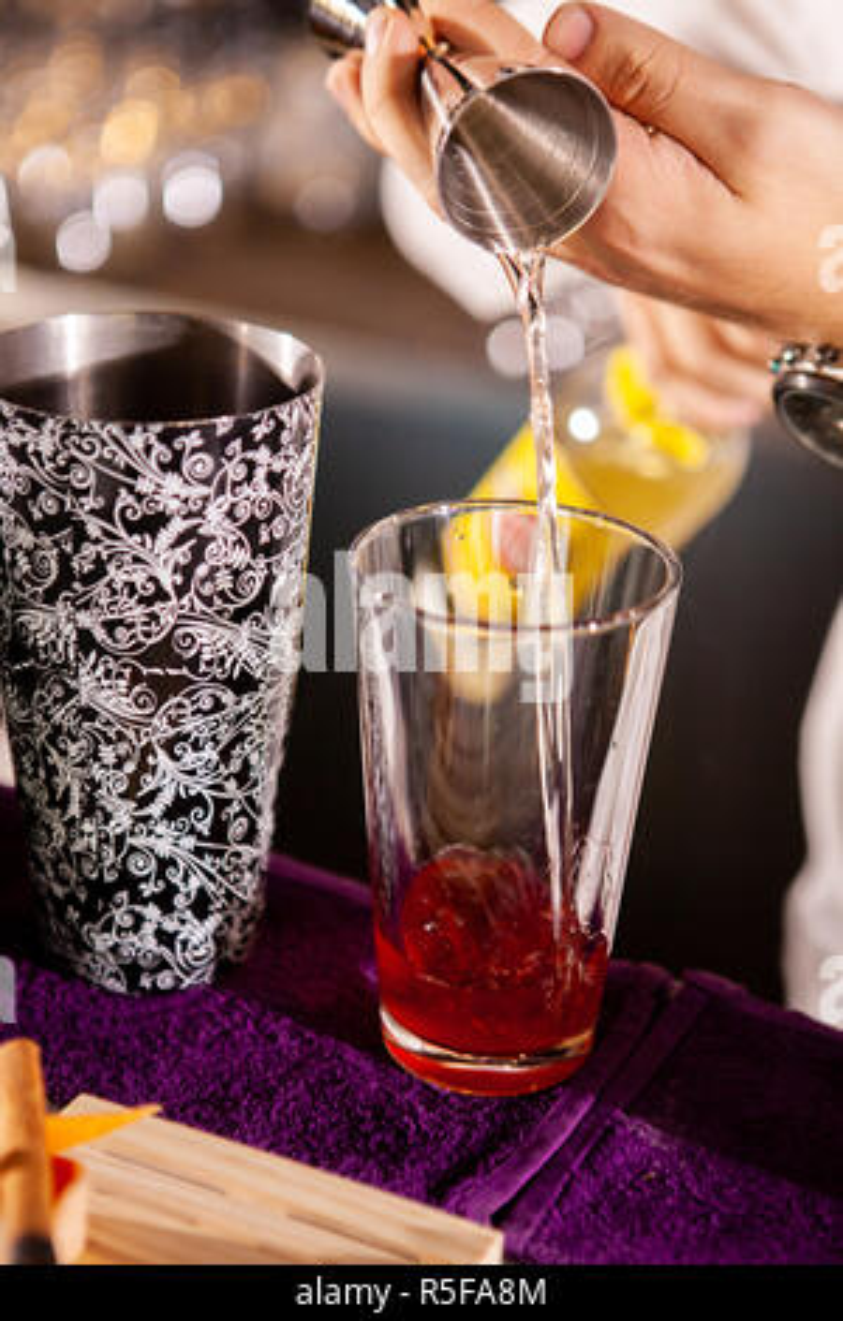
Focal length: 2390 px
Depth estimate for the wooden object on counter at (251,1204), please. About 57.1 centimetres.
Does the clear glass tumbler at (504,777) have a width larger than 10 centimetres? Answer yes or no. No
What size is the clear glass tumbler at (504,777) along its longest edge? Estimated 15.1 centimetres.
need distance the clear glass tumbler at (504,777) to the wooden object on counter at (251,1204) Close to 12.1 centimetres.
